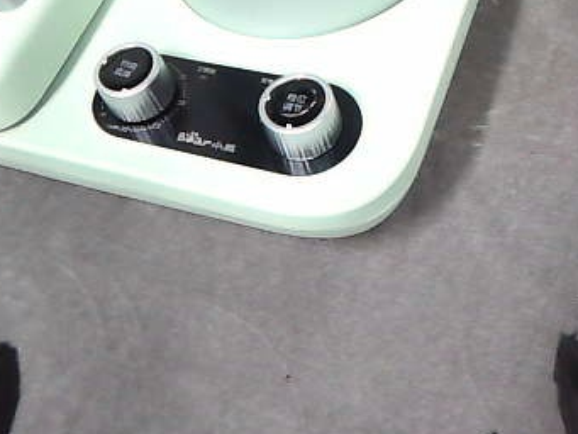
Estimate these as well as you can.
Which lies at the greater depth: the surface at [482, 370] or the surface at [119, 311]? Answer: The surface at [119, 311]
What distance is the surface at [472, 173] from the camera at? Answer: 0.373 m
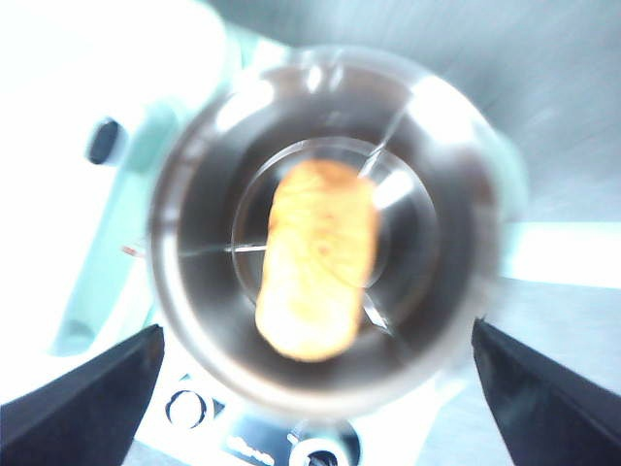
What distance is the tan potato at [316, 257] from the camera at? Answer: 0.193 m
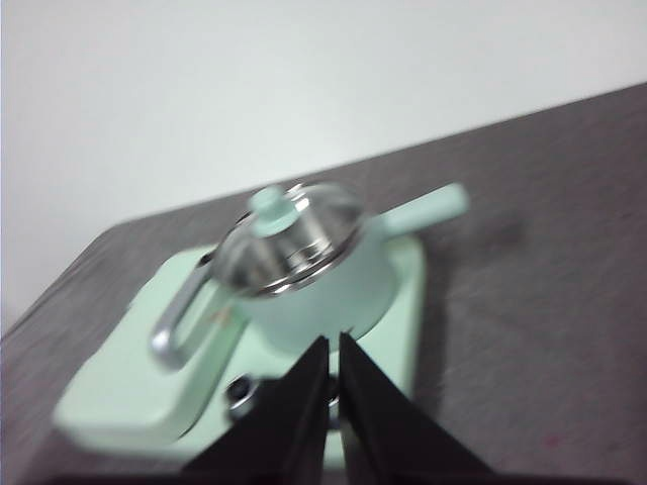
What distance is the steamer at [318, 293] from the camera at? Answer: 0.369 m
